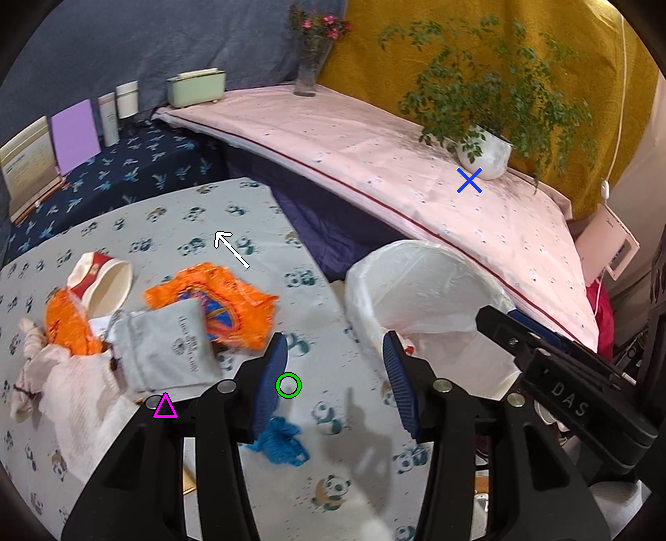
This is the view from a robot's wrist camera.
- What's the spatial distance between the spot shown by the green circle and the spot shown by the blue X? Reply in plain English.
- Measured in 3D, the distance from the spot shown by the green circle to the spot shown by the blue X is 62.7 cm.
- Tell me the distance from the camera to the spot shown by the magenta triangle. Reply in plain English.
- As far as I can tell, the spot shown by the magenta triangle is 6.1 cm from the camera.
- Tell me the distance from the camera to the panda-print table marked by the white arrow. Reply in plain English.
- The depth at the panda-print table marked by the white arrow is 31.8 cm.
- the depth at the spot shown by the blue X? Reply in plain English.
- The spot shown by the blue X lies at roughly 56.8 cm from the camera.
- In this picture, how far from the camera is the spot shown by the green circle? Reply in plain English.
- As far as I can tell, the spot shown by the green circle is 21.2 cm from the camera.
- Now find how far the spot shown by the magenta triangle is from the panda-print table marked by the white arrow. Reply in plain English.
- The segment joining the panda-print table marked by the white arrow and the spot shown by the magenta triangle has a length of 29.3 cm.
